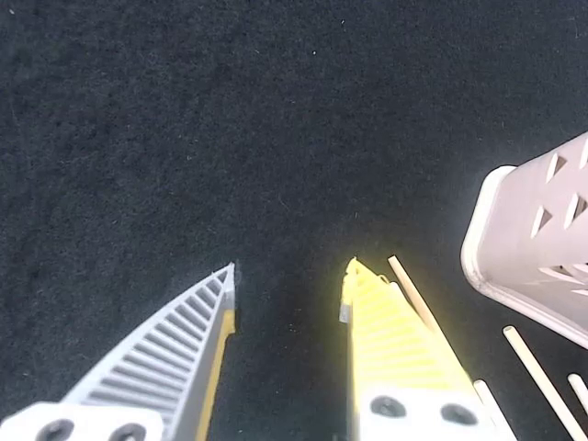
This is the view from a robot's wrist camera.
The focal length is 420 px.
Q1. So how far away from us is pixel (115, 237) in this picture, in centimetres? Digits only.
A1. 17.4

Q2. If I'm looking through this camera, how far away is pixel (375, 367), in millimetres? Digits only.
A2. 90

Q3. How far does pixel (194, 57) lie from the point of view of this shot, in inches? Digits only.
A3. 7.8

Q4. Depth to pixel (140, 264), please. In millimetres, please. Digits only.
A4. 174

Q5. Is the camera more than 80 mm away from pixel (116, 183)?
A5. yes

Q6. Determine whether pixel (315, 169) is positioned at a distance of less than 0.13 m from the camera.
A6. no

